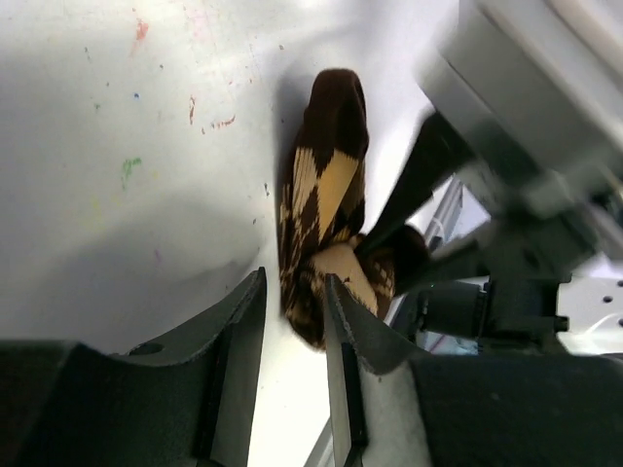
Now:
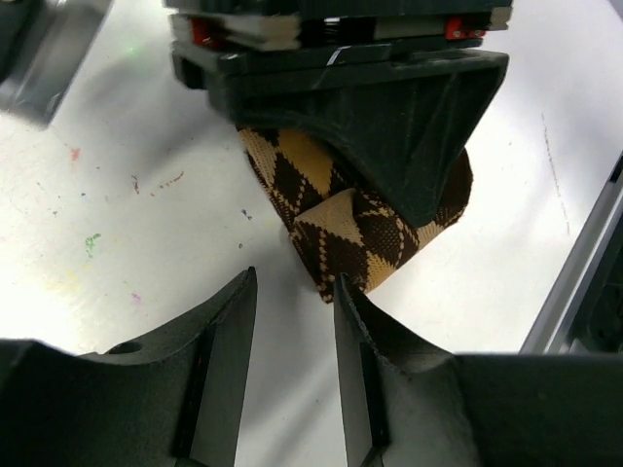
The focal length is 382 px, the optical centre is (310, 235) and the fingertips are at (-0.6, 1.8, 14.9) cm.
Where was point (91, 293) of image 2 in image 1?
[114, 236]
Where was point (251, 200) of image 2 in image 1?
[273, 175]
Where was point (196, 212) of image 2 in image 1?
[232, 170]
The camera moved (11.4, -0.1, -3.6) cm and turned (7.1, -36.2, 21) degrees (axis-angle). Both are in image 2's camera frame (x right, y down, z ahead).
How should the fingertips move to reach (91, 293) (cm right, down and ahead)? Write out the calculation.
In image 1: (114, 236)
Lens distortion: small
Without the rotation = (114, 236) rotated by (-7.1, 36.2, -21) degrees = (386, 304)
Parallax in x = 386 - 91 = 295 px
Pixels from centre = 386 - 310 = 76 px
Depth = (focal length * move right - pixels from centre * move ahead) / parallax = (382 * 11.4 - 76 * (-3.6)) / 295 = (4354.8 - (-273.6)) / 295 = 4628.4 / 295 = 15.7 cm
Right of the camera = (x - centre x) * depth / focal length = (91 - 310) * 15.7 / 382 = -9.0 cm
Down from the camera = (y - centre y) * depth / focal length = (293 - 235) * 15.7 / 382 = 2.4 cm
Offset = (right, down, depth) - fingertips = (-9.0, 2.4, 15.7) - (-0.6, 1.8, 14.9) = (-8.4, 0.6, 0.8) cm
Would closing now pinch that exact spot? no
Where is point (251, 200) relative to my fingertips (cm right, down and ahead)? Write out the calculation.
In image 1: (273, 175)
Lens distortion: small
Without the rotation = (273, 175) rotated by (-7.1, 36.2, -21) degrees = (515, 189)
Parallax in x = 515 - 251 = 264 px
Pixels from centre = 515 - 310 = 205 px
Depth = (focal length * move right - pixels from centre * move ahead) / parallax = (382 * 11.4 - 205 * (-3.6)) / 264 = (4354.8 - (-738)) / 264 = 5092.8 / 264 = 19.3 cm
Right of the camera = (x - centre x) * depth / focal length = (251 - 310) * 19.3 / 382 = -3.0 cm
Down from the camera = (y - centre y) * depth / focal length = (200 - 235) * 19.3 / 382 = -1.8 cm
Offset = (right, down, depth) - fingertips = (-3.0, -1.8, 19.3) - (-0.6, 1.8, 14.9) = (-2.4, -3.6, 4.4) cm
Would closing now pinch that exact spot? no
